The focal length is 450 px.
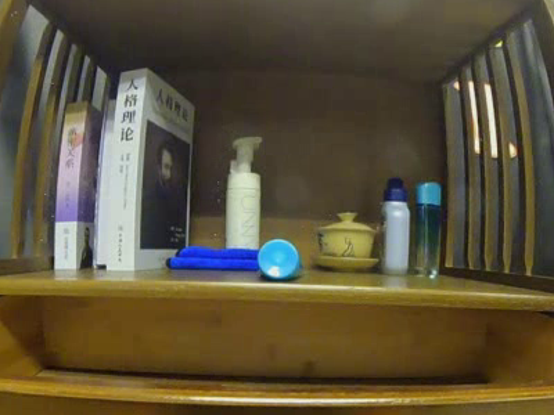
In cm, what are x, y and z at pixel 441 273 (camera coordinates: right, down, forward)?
(25.0, 10.3, 65.6)

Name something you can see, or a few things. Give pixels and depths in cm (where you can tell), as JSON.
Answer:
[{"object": "small blue cup", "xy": [279, 259], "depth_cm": 33.9}, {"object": "white pump bottle", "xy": [244, 194], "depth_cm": 57.7}, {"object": "lidded ceramic cup", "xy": [346, 240], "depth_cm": 54.9}, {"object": "folded blue cloth", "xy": [212, 263]}]

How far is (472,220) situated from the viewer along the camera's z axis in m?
0.583

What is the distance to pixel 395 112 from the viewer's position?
0.714 metres

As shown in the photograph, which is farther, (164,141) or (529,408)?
(164,141)

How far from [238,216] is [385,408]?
462 mm

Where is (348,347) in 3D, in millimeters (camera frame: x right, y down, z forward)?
(73, 158, 430)

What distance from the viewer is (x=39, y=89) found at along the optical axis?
0.456 meters

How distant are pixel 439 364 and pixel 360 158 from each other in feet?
1.261

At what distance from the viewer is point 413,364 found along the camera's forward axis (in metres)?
0.433

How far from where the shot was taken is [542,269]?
43.7cm

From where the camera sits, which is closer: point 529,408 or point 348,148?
point 529,408

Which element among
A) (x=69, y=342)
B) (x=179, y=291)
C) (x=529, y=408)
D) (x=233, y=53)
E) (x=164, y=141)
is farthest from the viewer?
(x=233, y=53)

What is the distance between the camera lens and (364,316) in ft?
1.426

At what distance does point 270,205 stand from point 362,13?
0.351m

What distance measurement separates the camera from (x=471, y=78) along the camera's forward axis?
1.981ft

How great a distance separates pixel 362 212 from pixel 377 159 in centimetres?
10.0

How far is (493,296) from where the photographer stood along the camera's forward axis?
33.1cm
